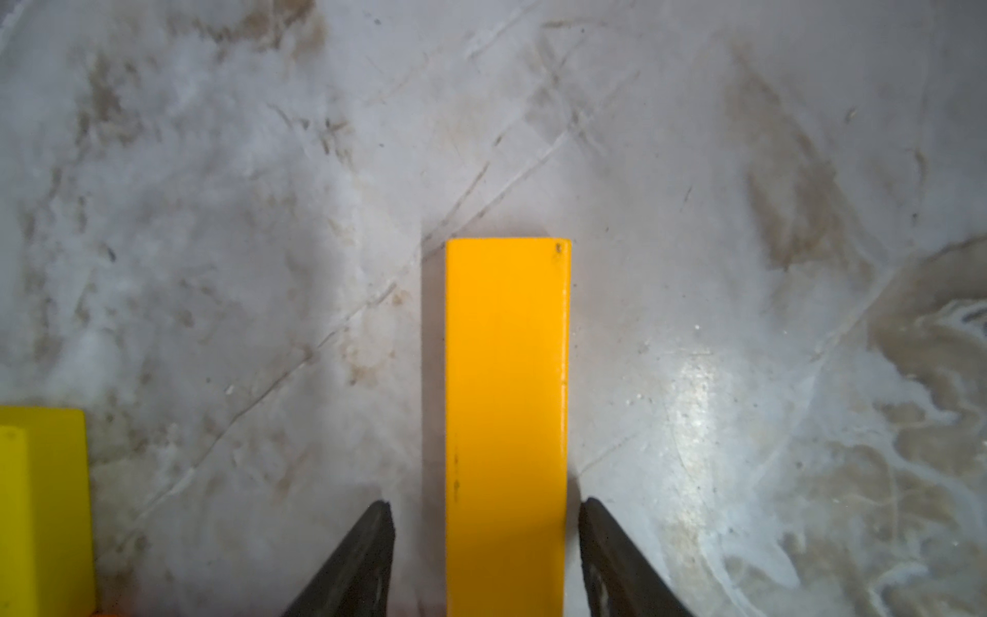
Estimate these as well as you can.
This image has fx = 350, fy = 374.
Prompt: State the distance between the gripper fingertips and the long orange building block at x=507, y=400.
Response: Around 3.6 centimeters, I'd say.

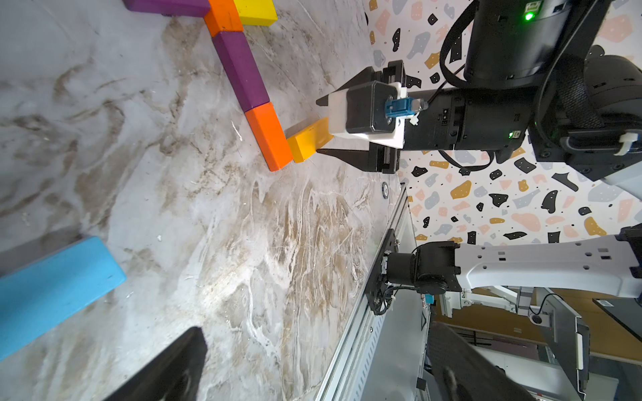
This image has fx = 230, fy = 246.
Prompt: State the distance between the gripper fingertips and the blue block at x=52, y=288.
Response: Around 12.7 centimeters, I'd say.

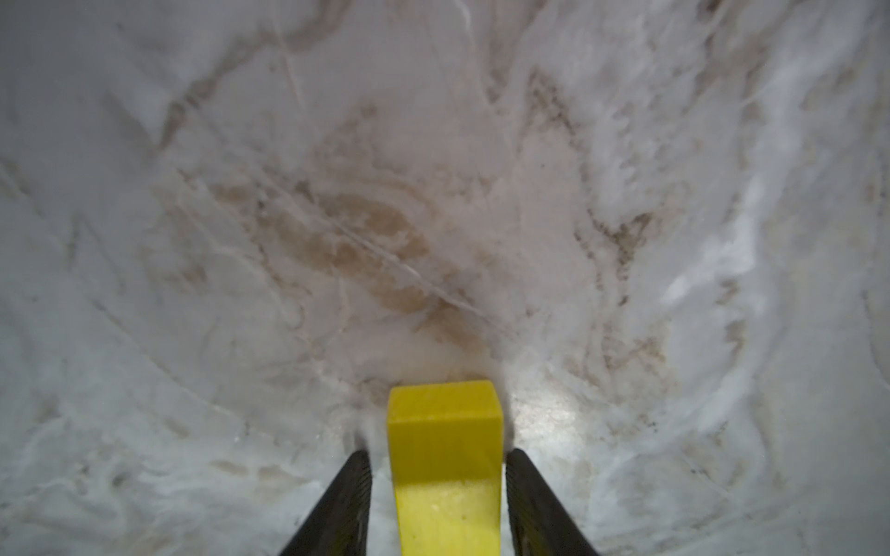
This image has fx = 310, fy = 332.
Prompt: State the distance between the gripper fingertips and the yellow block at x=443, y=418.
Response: Around 2.9 centimeters, I'd say.

